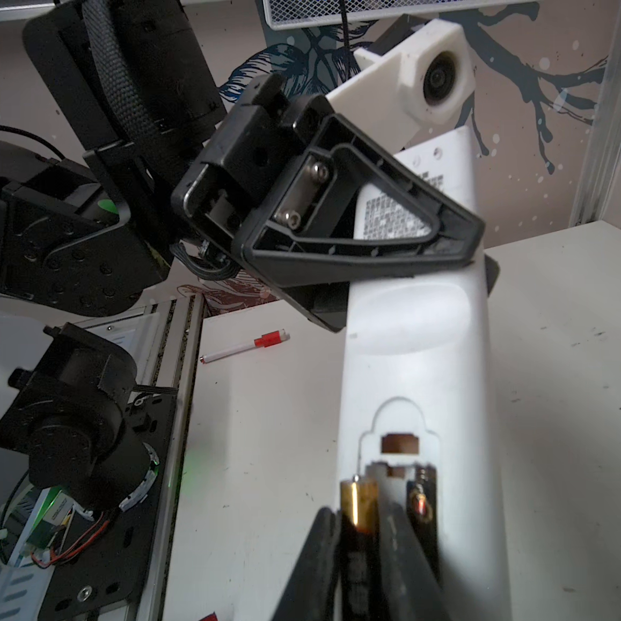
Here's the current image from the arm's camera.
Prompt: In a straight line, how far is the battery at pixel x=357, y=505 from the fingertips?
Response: ~1 cm

